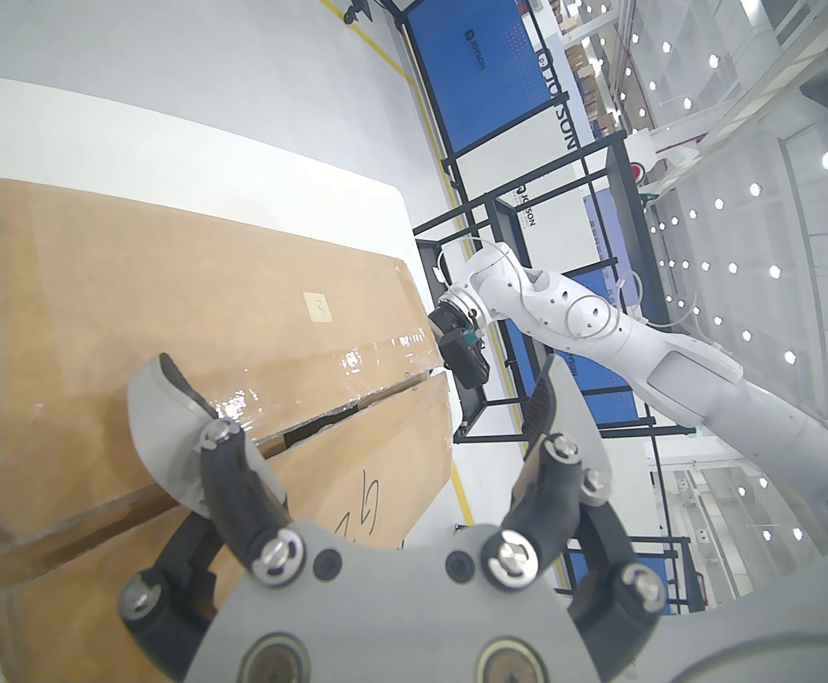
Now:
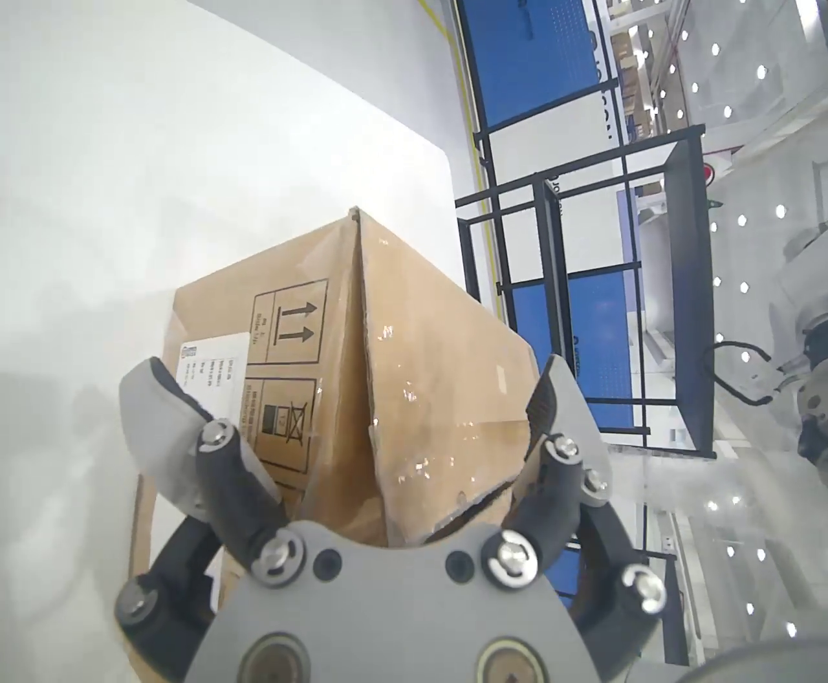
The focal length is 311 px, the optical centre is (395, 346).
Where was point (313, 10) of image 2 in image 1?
[277, 76]
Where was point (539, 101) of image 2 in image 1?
[499, 124]
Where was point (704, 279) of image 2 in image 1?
[653, 268]
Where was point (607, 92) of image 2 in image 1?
[559, 106]
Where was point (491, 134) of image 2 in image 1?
[458, 159]
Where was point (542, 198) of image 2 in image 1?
[495, 215]
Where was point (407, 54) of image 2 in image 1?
[369, 100]
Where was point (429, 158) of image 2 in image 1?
[381, 198]
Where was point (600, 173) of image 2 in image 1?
[565, 180]
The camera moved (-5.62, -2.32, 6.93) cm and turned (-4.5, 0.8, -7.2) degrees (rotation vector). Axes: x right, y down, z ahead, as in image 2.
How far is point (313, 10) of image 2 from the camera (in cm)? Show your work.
Match in image 1: (277, 76)
Lens distortion: too large to triangulate
Depth ≈ 115.9 cm
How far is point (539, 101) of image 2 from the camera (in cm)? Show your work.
Match in image 1: (499, 124)
Lens distortion: too large to triangulate
Depth ≈ 236.4 cm
